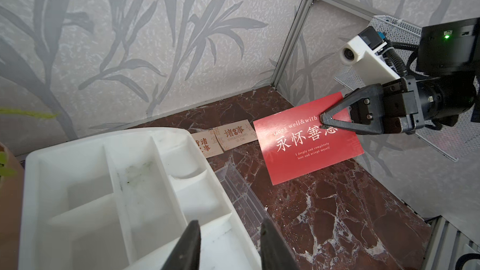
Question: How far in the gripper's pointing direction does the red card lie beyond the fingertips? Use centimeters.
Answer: Something like 16.7 cm.

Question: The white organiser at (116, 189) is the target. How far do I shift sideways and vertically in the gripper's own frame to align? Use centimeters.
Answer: Move the gripper 11.4 cm to the left and 4.6 cm down.

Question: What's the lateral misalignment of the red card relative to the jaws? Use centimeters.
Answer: Just about 10.8 cm to the right.

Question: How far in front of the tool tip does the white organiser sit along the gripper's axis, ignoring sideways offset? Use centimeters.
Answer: 7.2 cm in the pointing direction.

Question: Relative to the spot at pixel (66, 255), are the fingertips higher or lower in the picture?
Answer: The fingertips are higher in the picture.

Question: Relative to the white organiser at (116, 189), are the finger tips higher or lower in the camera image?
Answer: The finger tips are lower in the camera image.

